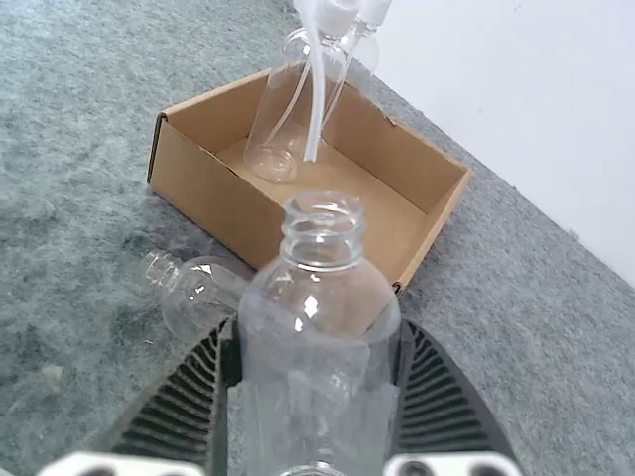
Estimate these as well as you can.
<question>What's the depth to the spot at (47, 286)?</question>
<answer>19.9 cm</answer>
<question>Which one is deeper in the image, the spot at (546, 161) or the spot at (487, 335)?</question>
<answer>The spot at (546, 161)</answer>
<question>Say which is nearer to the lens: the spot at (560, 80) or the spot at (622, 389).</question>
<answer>The spot at (622, 389)</answer>
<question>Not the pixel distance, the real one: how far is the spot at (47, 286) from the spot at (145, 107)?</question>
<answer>14.5 cm</answer>
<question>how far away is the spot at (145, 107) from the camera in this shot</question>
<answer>29.8 cm</answer>
